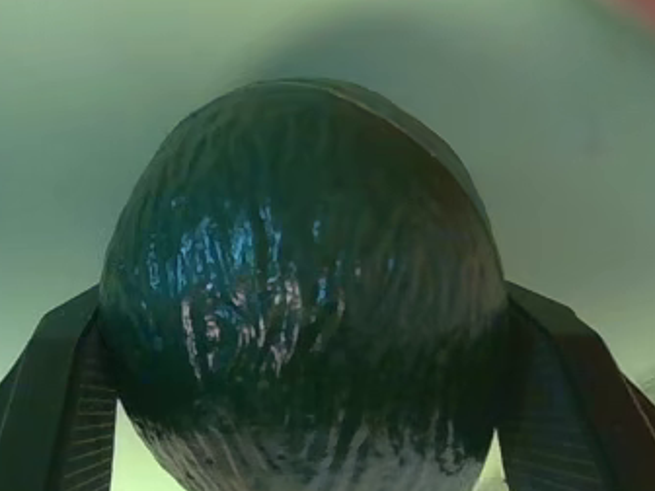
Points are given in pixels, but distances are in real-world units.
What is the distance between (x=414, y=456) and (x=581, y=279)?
7.7 centimetres

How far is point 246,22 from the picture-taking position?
0.447 ft

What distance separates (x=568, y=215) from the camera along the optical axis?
16.3cm

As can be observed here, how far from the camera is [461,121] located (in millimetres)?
152

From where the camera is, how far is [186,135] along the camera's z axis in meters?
0.104

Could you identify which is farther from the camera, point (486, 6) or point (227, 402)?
point (486, 6)

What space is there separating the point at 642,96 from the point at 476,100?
0.111ft

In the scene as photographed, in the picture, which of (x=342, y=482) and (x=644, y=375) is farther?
(x=644, y=375)

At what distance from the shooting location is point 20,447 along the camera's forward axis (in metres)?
0.083

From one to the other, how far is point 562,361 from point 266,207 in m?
0.043

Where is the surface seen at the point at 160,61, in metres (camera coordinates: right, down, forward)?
(-0.030, -0.033, 0.135)

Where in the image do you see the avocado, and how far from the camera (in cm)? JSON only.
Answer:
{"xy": [305, 318], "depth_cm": 9.5}

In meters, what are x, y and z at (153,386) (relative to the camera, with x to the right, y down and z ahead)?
(-0.024, 0.020, 0.104)

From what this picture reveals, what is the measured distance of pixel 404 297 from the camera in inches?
3.81

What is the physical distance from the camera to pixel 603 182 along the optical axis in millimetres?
162

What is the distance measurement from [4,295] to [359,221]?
0.084m

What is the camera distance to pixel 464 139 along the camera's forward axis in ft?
0.502
